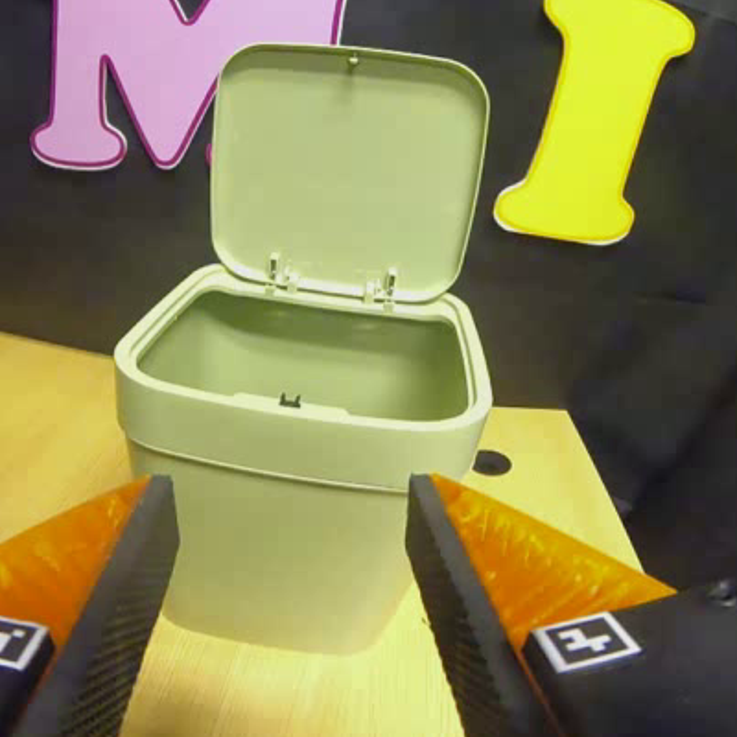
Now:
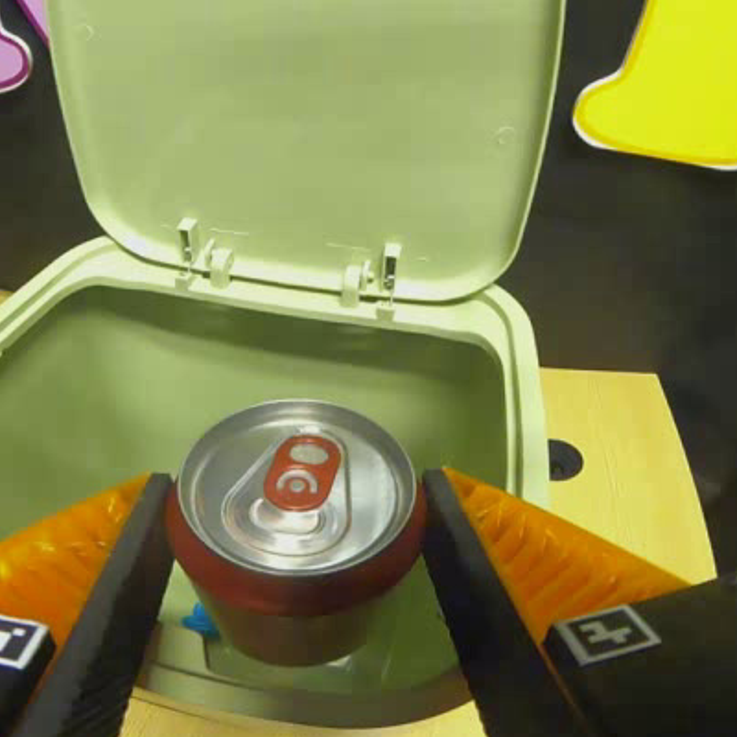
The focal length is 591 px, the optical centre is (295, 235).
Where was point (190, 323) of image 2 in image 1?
[261, 322]
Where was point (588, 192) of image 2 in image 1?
[503, 261]
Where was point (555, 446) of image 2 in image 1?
[489, 452]
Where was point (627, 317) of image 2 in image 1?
[540, 354]
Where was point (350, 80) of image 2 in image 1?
[380, 179]
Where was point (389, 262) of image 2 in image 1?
[391, 278]
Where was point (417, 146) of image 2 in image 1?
[410, 213]
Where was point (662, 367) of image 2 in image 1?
[570, 403]
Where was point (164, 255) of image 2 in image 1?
[257, 275]
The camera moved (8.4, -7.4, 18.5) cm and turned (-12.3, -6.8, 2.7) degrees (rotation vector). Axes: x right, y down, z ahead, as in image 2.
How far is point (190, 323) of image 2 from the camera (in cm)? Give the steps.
Match in image 1: (261, 322)
Lens distortion: too large to triangulate
Estimated depth: about 29.6 cm
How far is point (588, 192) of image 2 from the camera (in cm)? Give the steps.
Match in image 1: (503, 261)
Lens distortion: too large to triangulate
Estimated depth: about 38.7 cm
